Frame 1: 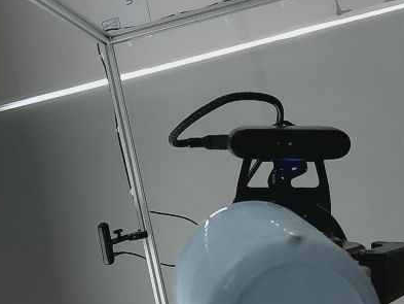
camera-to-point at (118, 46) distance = 1.47 m
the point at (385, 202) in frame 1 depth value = 2.17 m
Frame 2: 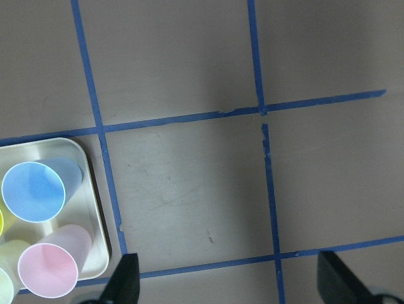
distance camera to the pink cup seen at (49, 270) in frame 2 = 0.38 m
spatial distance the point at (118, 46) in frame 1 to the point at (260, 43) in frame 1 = 1.00 m
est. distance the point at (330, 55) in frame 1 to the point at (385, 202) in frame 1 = 0.72 m
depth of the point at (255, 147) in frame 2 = 0.44 m
